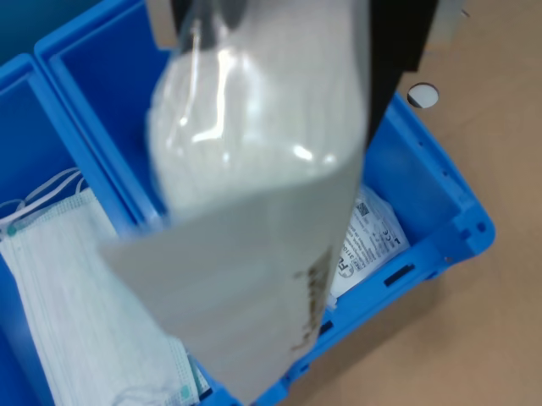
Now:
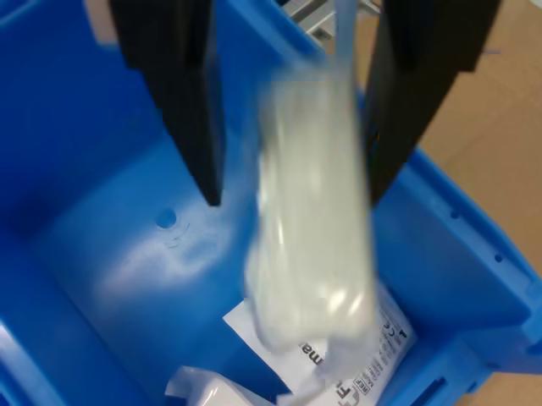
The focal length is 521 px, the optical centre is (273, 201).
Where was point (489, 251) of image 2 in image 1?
[440, 169]
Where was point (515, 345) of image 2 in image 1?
[453, 236]
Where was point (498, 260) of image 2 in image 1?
[444, 174]
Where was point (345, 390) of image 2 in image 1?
[344, 265]
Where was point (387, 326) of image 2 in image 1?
[385, 233]
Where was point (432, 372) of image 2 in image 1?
[405, 259]
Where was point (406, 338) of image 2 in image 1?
[400, 244]
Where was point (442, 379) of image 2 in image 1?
[412, 265]
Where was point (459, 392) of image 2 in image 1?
[423, 276]
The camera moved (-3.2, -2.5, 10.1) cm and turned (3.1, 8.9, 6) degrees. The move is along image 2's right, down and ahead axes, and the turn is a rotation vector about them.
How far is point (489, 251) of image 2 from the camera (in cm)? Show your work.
In image 1: (440, 169)
Lens distortion: small
Corrected for the turn = (440, 169) rotated by (-3.1, -8.9, -6) degrees = (352, 185)
Shift in x = 352 - 489 = -137 px
Pixels from centre = 352 - 273 = 79 px
Depth = (focal length × move right - pixels from centre × move ahead) / shift = (521 × (-3.2) - 79 × 10.1) / (-137) = (-1667.2 - 797.9) / (-137) = -2465.1 / (-137) = 18.0 cm
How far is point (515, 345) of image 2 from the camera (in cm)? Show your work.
In image 1: (453, 236)
Lens distortion: small
Corrected for the turn = (453, 236) rotated by (-3.1, -8.9, -6) degrees = (371, 248)
Shift in x = 371 - 515 = -144 px
Pixels from centre = 371 - 273 = 98 px
Depth = (focal length × move right - pixels from centre × move ahead) / shift = (521 × (-3.2) - 98 × 10.1) / (-144) = (-1667.2 - 989.8) / (-144) = -2657 / (-144) = 18.5 cm
